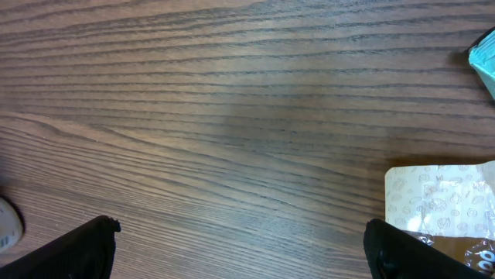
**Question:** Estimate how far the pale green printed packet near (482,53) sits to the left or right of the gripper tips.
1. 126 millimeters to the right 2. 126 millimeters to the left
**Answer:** 1.

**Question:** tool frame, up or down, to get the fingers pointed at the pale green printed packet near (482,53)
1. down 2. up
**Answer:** 2.

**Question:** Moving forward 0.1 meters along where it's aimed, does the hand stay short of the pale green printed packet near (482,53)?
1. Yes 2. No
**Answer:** 2.

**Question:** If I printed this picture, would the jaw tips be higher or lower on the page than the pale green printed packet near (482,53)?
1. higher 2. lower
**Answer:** 2.

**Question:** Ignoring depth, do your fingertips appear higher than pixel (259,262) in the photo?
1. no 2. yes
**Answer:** 2.

